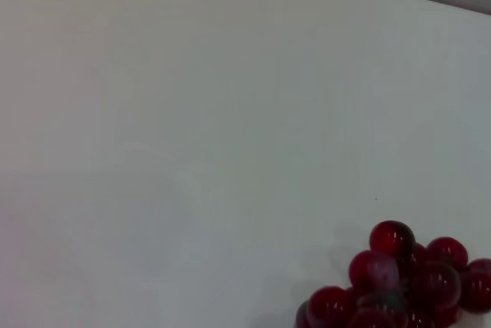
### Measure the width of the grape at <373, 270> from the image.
1.9 cm.

